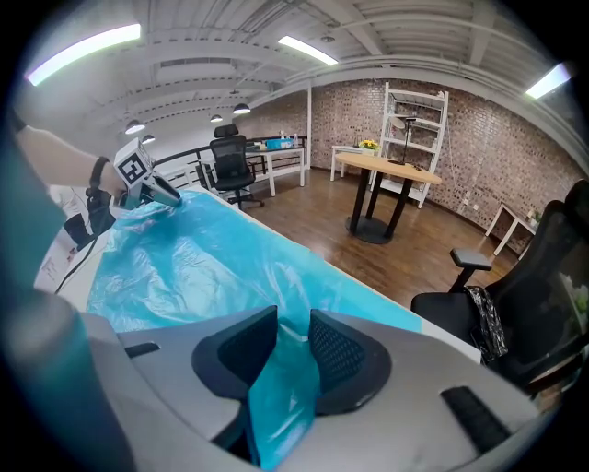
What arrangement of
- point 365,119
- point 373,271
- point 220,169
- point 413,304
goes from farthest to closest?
point 365,119 > point 220,169 > point 373,271 > point 413,304

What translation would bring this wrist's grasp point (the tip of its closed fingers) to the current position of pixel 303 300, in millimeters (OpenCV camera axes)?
(14, 6, 22)

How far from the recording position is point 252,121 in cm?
457.0

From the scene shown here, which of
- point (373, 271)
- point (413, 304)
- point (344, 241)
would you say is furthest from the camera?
point (344, 241)

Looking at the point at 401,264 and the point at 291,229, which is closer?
the point at 401,264

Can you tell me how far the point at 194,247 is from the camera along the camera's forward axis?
188 millimetres

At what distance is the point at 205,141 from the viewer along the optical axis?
14.805 feet

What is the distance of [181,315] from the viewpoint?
108 mm

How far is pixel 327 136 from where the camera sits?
3.154 m

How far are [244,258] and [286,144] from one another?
256.1 cm

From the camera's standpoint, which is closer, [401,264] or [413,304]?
[413,304]

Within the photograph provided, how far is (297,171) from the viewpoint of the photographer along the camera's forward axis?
12.246ft

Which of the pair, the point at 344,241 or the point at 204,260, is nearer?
the point at 204,260

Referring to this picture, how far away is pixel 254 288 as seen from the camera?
14.0 centimetres

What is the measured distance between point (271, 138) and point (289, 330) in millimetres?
3560

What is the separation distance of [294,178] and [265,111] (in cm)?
342.7

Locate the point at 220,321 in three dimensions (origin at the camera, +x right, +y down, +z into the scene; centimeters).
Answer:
(-4.8, 5.2, 7.3)

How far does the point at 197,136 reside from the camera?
416.3cm

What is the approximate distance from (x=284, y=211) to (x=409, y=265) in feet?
5.174

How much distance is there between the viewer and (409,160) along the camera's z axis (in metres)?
2.128

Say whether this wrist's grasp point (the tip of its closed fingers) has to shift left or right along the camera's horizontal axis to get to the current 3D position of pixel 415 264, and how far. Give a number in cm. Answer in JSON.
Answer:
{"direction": "right", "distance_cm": 114.7}

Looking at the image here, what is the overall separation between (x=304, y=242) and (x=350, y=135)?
3.104 metres

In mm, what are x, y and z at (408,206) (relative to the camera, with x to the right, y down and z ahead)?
(1968, -575, 2019)

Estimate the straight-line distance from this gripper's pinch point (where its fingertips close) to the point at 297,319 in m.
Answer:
0.022

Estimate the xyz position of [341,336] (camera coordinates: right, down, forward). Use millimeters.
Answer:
(28, 59, 72)

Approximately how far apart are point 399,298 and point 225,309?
1174 millimetres

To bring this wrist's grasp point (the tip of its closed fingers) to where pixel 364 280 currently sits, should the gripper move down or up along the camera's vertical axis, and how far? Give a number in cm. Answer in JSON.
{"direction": "down", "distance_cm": 27.6}
